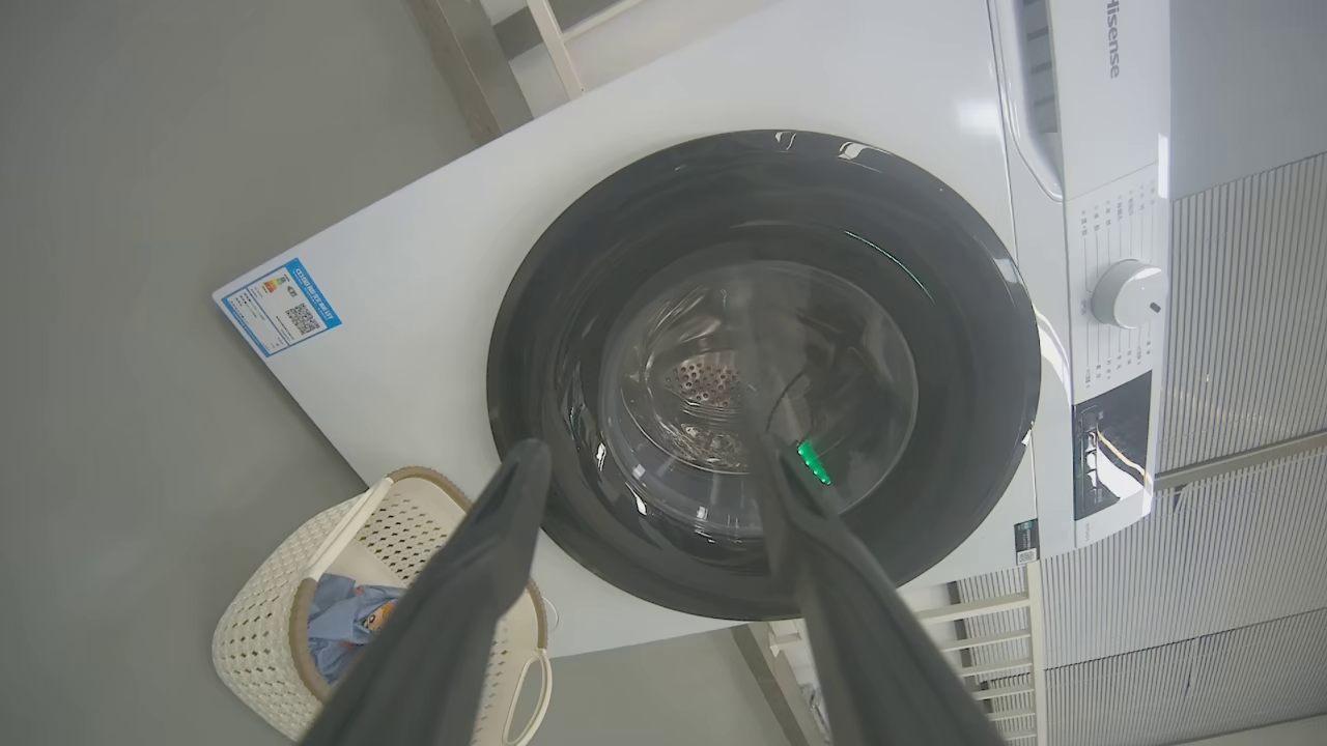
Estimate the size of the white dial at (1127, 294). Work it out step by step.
Real size ~ 5.5 cm
Endpoints: (1119, 328), (1136, 261)
Size in pixels = sqrt((1136 - 1119)**2 + (328 - 261)**2) = 69 px
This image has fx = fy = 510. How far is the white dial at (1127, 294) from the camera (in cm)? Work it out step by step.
Depth = focal length * real size / size in pixels = 510 * 5.5 / 69 = 40.7 cm
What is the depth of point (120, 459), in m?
0.37
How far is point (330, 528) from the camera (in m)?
0.42
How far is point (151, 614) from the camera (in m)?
0.36
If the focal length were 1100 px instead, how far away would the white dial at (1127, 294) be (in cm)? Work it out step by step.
Depth = focal length * real size / size in pixels = 1100 * 5.5 / 69 = 87.7 cm
